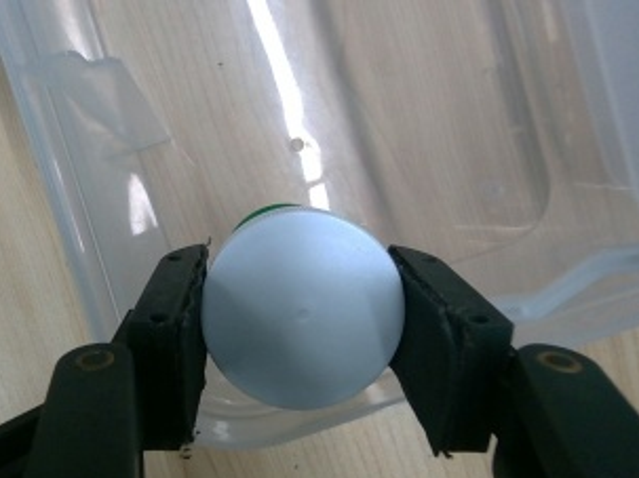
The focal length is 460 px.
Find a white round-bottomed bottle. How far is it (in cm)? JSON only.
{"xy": [300, 306], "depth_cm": 8.7}
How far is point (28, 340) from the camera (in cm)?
20.5
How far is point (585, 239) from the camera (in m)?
0.212
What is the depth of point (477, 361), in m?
0.071
